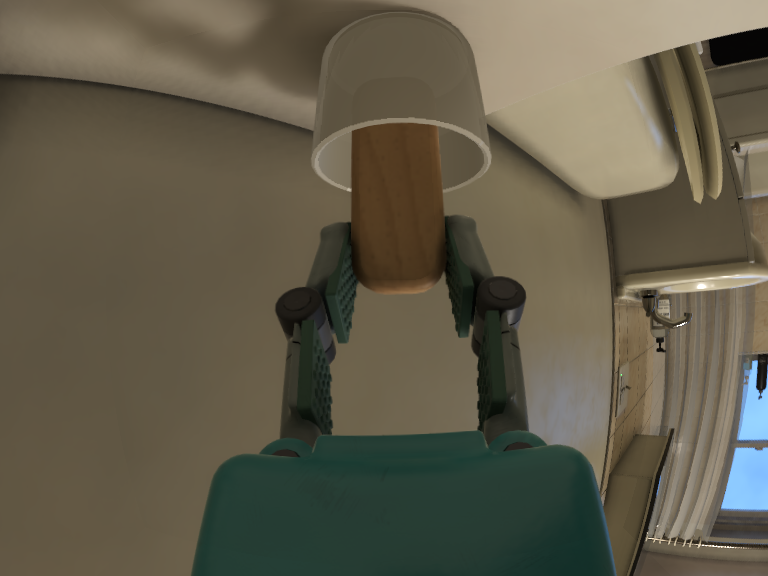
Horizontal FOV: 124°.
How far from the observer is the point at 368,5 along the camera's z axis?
0.115m

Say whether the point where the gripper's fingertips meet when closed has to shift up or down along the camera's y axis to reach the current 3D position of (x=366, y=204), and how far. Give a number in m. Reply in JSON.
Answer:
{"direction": "up", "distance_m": 0.022}

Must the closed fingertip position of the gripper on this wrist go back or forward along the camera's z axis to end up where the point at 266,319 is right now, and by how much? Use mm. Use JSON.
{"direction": "forward", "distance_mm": 61}

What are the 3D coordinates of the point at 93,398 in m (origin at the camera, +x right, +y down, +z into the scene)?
(-0.145, 0.055, 0.129)

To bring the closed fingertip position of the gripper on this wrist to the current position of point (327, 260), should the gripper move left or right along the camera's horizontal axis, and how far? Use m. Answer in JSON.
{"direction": "left", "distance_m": 0.025}

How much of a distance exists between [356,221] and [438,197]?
0.032 metres

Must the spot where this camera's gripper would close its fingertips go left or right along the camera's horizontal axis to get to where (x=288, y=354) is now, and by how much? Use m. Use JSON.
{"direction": "left", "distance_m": 0.034}

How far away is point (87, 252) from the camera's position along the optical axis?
0.133m

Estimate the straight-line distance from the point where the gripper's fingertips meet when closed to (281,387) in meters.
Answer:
0.115

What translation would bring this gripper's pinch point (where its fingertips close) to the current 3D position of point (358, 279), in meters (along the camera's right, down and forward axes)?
(-0.016, 0.006, -0.004)

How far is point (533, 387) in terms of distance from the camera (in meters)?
0.397

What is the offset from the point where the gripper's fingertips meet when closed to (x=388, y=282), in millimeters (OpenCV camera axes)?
(-5, 7, -8)

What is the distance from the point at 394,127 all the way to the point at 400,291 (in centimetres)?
6.6

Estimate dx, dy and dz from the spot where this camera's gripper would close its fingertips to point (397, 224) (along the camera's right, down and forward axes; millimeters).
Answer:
(-1, -14, -6)

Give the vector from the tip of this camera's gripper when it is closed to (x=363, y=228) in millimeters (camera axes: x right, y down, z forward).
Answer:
(-14, -13, -5)

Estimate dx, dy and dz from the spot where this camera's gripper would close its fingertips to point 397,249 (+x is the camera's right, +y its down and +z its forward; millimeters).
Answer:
(-1, -5, -7)

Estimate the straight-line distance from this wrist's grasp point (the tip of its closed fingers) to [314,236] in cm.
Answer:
10.3

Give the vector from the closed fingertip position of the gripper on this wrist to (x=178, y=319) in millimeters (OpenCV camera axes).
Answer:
(-114, 26, 28)

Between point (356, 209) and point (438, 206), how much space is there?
31mm

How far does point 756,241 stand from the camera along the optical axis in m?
0.487
